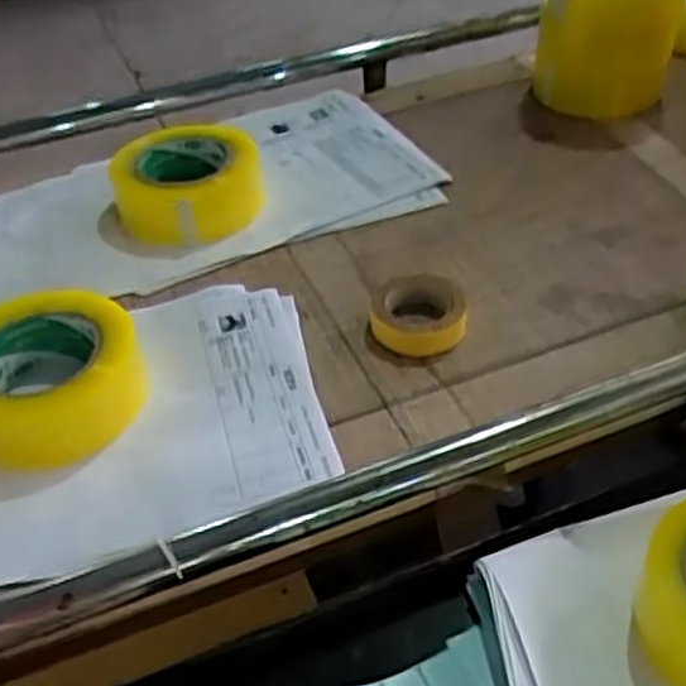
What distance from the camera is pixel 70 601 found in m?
0.457

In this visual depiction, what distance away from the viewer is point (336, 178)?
2.727 feet

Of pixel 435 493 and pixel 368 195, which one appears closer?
pixel 435 493

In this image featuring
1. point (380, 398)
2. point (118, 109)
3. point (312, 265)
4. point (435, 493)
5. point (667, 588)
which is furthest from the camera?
point (118, 109)

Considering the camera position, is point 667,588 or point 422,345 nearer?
point 667,588

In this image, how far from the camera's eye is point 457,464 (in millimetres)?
525

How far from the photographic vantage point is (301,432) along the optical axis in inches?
23.23

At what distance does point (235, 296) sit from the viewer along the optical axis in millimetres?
713

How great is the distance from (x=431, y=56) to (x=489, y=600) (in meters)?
0.686

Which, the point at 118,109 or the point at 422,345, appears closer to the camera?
the point at 422,345

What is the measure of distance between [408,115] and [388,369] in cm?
38.2

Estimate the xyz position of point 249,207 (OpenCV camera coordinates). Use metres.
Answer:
(-0.080, -0.116, 0.758)

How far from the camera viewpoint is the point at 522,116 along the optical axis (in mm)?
903

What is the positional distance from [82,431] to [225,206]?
0.829 ft

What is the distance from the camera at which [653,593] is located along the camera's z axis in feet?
1.568

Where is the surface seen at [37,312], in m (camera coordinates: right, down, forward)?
(-0.218, -0.022, 0.635)

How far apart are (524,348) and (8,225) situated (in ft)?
1.565

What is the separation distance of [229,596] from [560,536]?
0.677 feet

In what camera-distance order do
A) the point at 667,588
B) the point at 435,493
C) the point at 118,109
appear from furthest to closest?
the point at 118,109 → the point at 435,493 → the point at 667,588

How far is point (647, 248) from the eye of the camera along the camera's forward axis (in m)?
0.717

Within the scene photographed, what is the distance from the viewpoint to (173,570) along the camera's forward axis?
18.72 inches

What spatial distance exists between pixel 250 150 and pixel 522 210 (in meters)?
0.242

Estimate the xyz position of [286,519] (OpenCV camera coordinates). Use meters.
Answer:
(-0.031, 0.097, 0.491)
